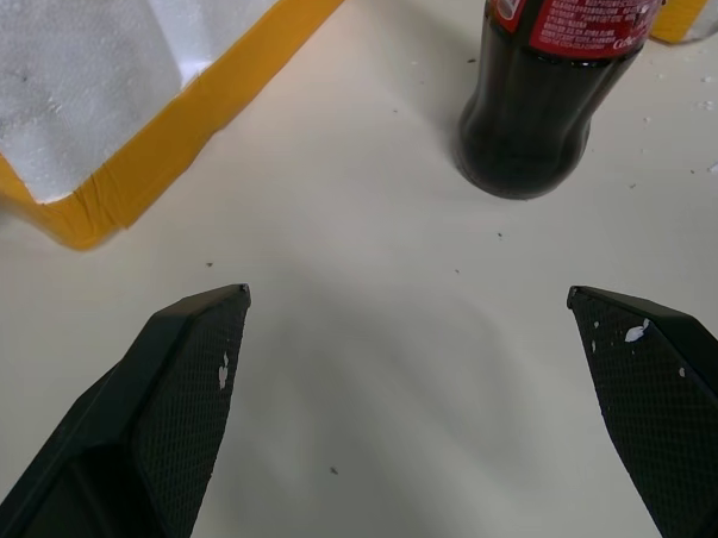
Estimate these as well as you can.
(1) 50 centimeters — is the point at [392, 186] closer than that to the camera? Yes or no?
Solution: yes
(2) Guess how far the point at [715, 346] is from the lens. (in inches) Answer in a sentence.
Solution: From where the picture was taken, the point at [715, 346] is about 2.7 inches away.
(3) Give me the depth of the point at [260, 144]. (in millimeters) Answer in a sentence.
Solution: The camera sees the point at [260, 144] at a depth of 224 millimeters.
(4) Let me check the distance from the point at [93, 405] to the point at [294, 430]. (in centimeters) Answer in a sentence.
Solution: A straight line from the point at [93, 405] to the point at [294, 430] would be 10.2 centimeters long.
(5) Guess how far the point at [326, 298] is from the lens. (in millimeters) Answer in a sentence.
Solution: The camera sees the point at [326, 298] at a depth of 181 millimeters.
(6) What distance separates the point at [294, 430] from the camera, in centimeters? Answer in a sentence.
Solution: The depth of the point at [294, 430] is 15.6 centimeters.
